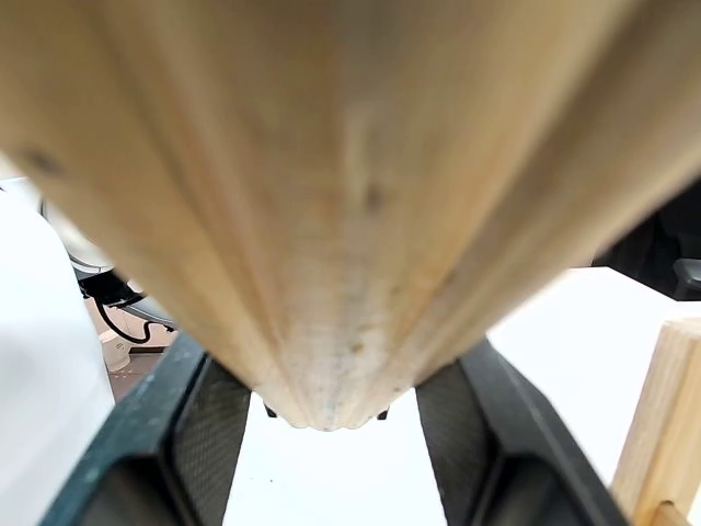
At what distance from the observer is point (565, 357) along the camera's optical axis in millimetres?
480

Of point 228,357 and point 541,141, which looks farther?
point 228,357

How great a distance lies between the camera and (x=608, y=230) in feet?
0.148

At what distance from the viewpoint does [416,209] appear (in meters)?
0.039

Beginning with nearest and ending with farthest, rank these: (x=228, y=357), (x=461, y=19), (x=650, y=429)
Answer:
1. (x=461, y=19)
2. (x=228, y=357)
3. (x=650, y=429)

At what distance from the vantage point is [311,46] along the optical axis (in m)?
0.034

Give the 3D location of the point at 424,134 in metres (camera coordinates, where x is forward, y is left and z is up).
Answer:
(0.036, -0.009, 0.016)

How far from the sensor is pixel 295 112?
1.42 inches

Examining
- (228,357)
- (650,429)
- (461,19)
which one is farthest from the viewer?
(650,429)

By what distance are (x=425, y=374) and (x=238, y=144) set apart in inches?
2.21

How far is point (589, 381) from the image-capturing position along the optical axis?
430 mm

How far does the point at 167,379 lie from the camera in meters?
0.062

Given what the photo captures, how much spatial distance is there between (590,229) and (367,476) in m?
0.353

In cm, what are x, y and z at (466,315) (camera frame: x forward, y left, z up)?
(5.0, -1.8, -0.5)

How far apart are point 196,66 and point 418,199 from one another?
1.12 inches

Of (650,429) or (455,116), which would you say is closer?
(455,116)

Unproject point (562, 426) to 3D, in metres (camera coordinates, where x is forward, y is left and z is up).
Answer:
(0.051, -0.034, -0.022)

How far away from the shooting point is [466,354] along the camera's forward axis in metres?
0.061

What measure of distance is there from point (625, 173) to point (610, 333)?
2.060 feet

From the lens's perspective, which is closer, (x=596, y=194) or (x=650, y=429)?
(x=596, y=194)

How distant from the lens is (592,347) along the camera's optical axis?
0.496 meters

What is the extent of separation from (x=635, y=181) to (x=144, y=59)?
0.059 m

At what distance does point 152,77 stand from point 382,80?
1.01 inches
